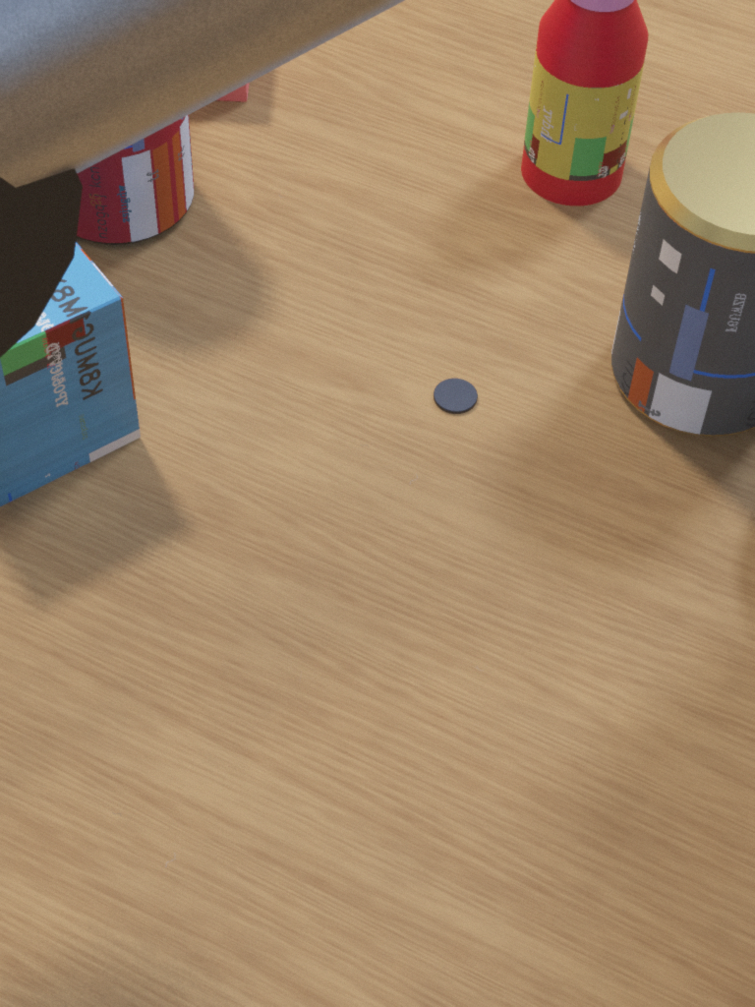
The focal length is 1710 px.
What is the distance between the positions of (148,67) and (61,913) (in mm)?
306

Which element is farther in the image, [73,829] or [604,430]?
[604,430]

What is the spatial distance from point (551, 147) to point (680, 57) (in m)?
0.13

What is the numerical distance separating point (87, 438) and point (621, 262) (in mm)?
249

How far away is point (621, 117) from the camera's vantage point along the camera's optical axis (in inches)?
28.91

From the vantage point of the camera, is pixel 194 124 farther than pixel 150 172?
Yes

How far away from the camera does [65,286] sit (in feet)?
2.03

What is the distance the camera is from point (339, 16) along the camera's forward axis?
361 millimetres

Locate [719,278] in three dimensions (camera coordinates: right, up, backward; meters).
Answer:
(0.123, 0.081, -0.616)

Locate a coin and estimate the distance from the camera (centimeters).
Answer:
(455, 395), 69.5 centimeters

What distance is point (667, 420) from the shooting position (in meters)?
0.68

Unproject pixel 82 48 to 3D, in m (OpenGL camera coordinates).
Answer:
(-0.061, 0.094, -0.352)

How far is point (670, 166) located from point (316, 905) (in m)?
0.29

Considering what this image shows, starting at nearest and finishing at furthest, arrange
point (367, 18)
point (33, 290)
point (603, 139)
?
point (367, 18) < point (33, 290) < point (603, 139)

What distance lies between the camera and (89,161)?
1.273 feet

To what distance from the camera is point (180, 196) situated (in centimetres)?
74.0

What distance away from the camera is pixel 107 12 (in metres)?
0.35

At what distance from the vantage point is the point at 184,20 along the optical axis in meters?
0.35
